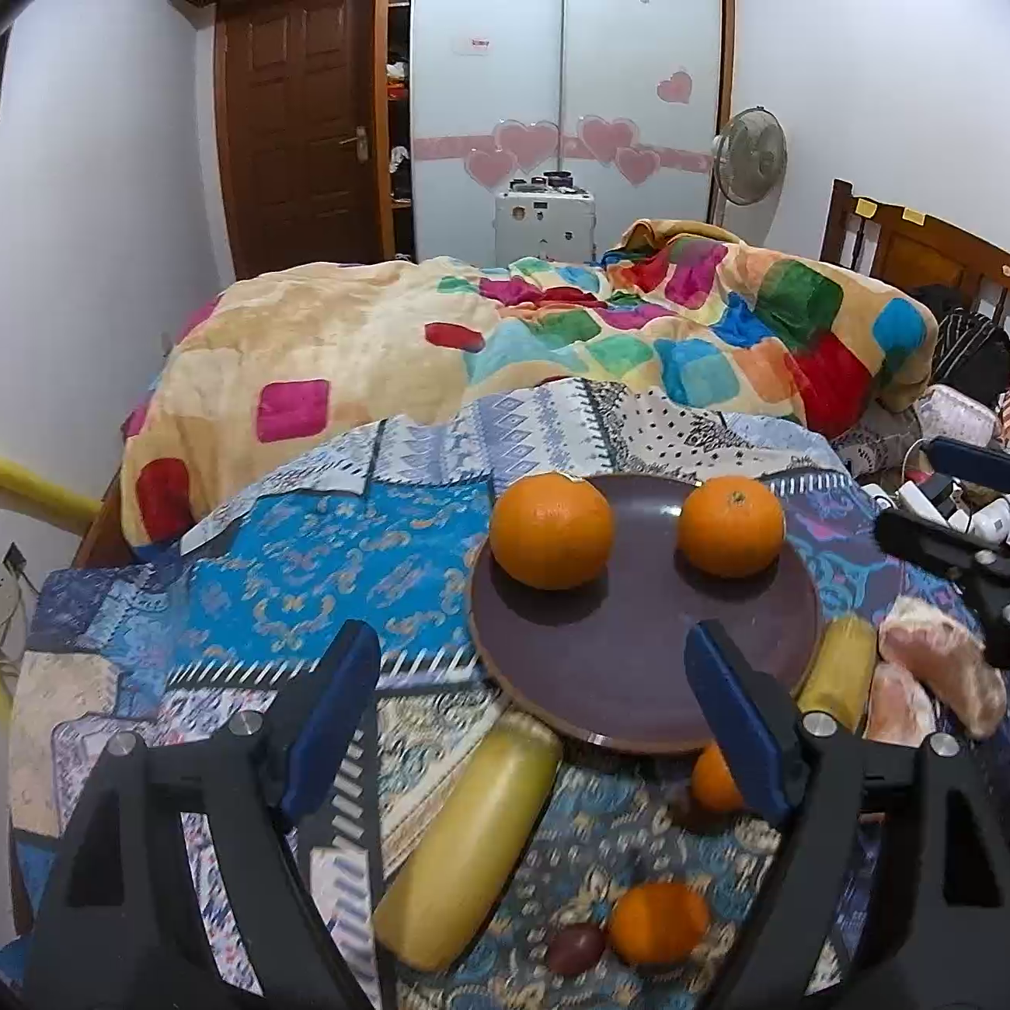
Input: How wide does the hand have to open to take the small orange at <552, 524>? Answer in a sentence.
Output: Measured across, the small orange at <552, 524> comes to 0.064 m.
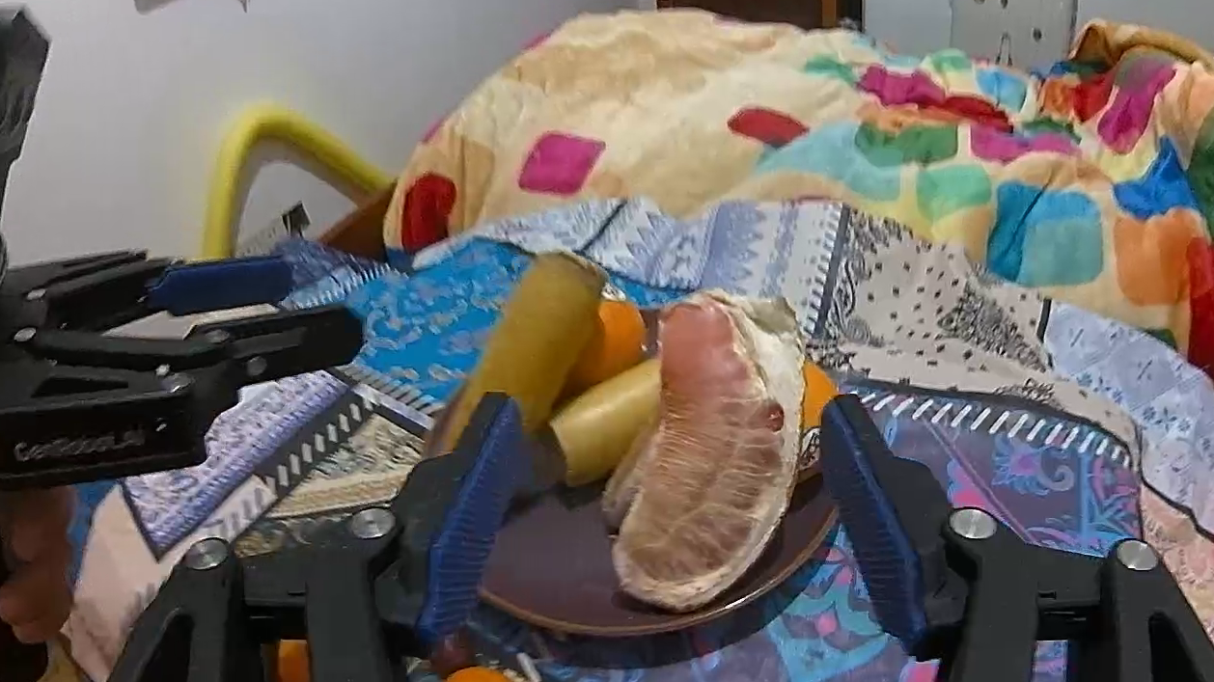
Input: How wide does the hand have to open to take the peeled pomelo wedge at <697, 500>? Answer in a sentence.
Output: Measured across, the peeled pomelo wedge at <697, 500> comes to 0.052 m.
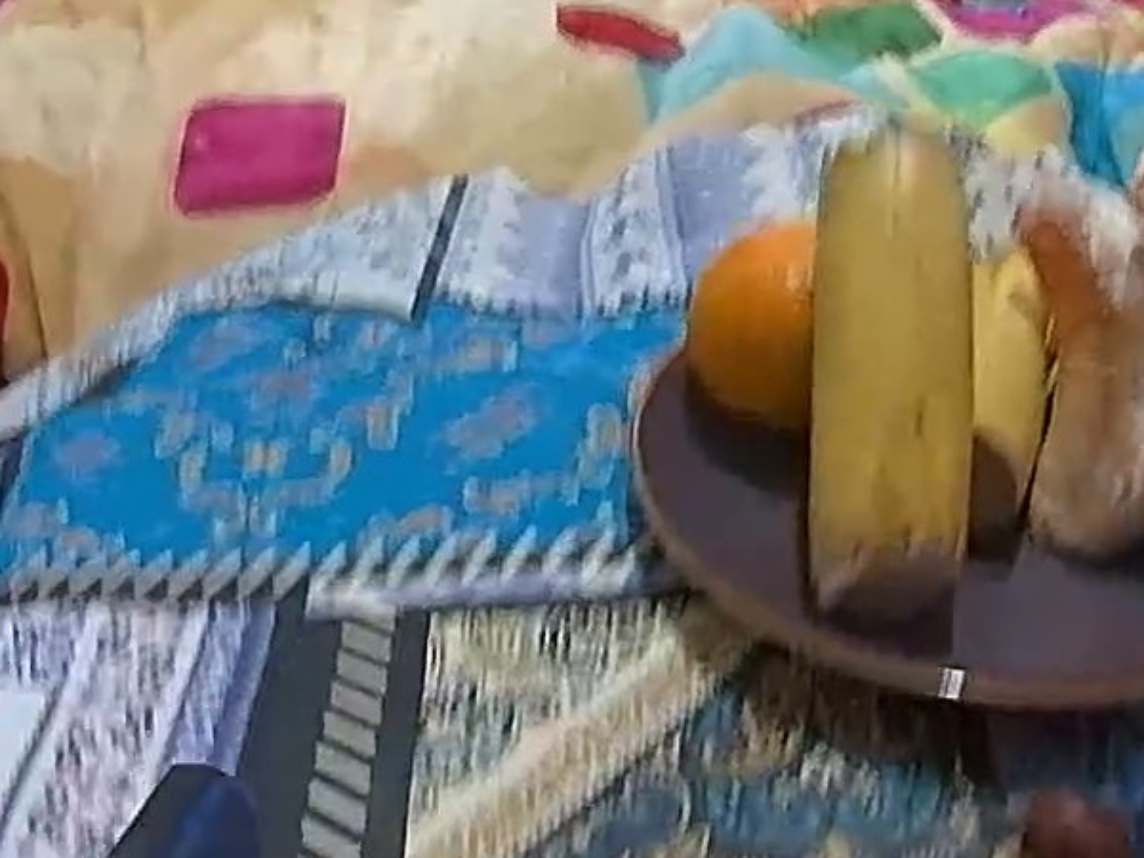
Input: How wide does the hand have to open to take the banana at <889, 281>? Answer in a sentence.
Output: Measured across, the banana at <889, 281> comes to 0.035 m.
